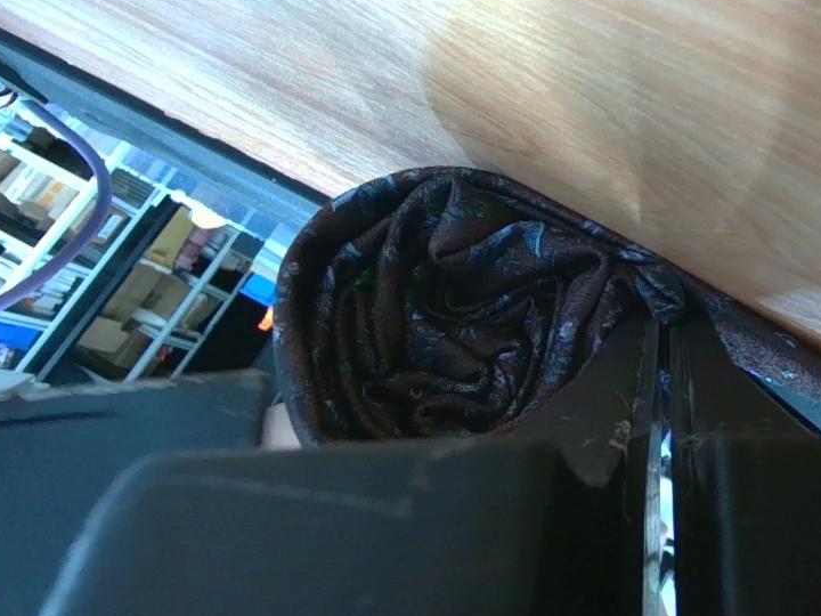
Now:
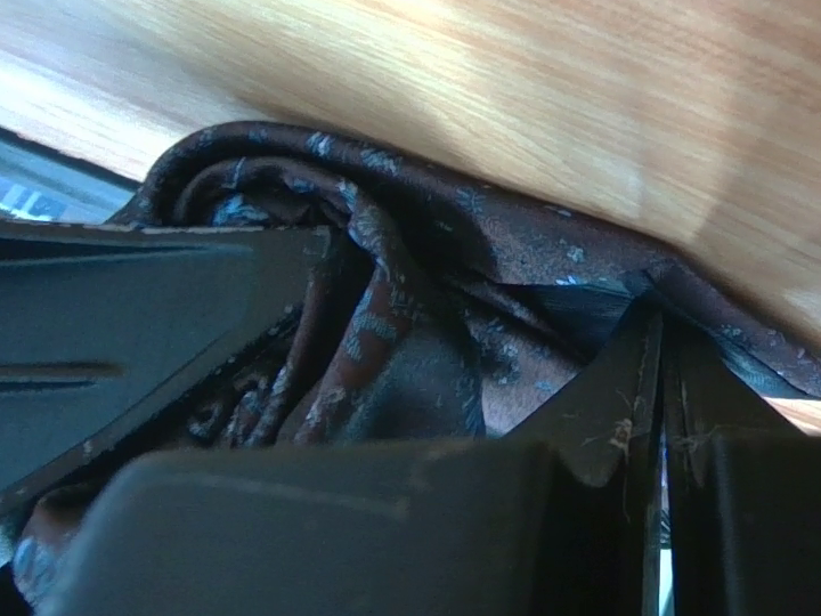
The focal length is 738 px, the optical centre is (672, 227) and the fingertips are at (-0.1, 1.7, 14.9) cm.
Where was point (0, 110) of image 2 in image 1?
[148, 86]
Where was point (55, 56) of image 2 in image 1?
[203, 34]
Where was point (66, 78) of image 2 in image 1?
[211, 57]
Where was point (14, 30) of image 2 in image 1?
[170, 6]
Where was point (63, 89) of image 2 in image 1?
[206, 69]
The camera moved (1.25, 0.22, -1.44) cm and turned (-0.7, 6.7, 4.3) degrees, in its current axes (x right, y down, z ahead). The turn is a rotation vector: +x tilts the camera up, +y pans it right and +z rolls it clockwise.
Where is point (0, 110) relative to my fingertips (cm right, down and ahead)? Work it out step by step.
Match in image 1: (148, 86)
Lens distortion: small
Corrected for the turn = (148, 86) rotated by (0.7, -6.7, -4.3) degrees = (-7, 109)
Disparity in x = -7 − 0 = -7 px, too small to triangulate
Depth by eye ≈ 23.6 cm
Right of the camera ≈ -21.8 cm
Down from the camera ≈ -3.8 cm
Offset = (right, down, depth) − fingertips = (-21.8, -3.8, 23.6) − (-0.1, 1.7, 14.9) = (-21.7, -5.5, 8.7) cm
Between the fingers? no
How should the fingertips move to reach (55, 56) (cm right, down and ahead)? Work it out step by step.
Match in image 1: (203, 34)
Lens distortion: small
Corrected for the turn = (203, 34) rotated by (0.7, -6.7, -4.3) degrees = (54, 49)
Disparity in y = 49 − 56 = -7 px, too small to triangulate
Depth by eye ≈ 14.7 cm
Right of the camera ≈ -12.5 cm
Down from the camera ≈ -3.5 cm
Offset = (right, down, depth) − fingertips = (-12.5, -3.5, 14.7) − (-0.1, 1.7, 14.9) = (-12.4, -5.2, -0.2) cm
Between the fingers? no
